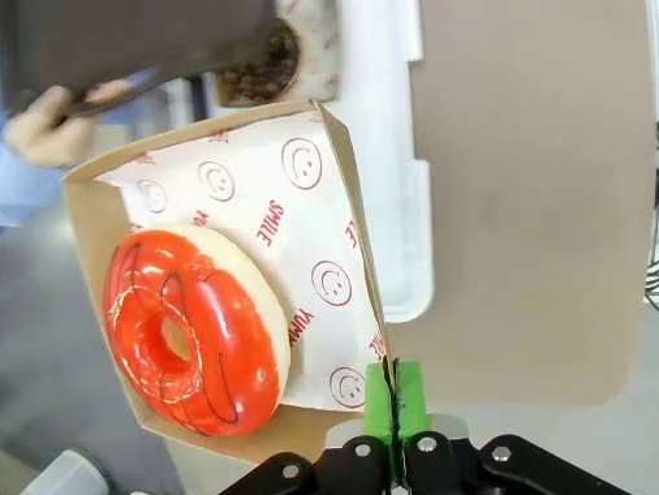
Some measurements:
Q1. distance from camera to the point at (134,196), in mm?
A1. 199 mm

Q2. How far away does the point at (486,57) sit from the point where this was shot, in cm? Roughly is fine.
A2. 43 cm

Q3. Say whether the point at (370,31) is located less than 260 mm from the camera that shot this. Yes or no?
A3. no

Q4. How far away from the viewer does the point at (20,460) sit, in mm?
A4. 2981 mm

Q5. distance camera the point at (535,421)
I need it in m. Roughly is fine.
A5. 1.31 m

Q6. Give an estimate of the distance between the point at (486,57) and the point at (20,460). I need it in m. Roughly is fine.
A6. 4.17 m

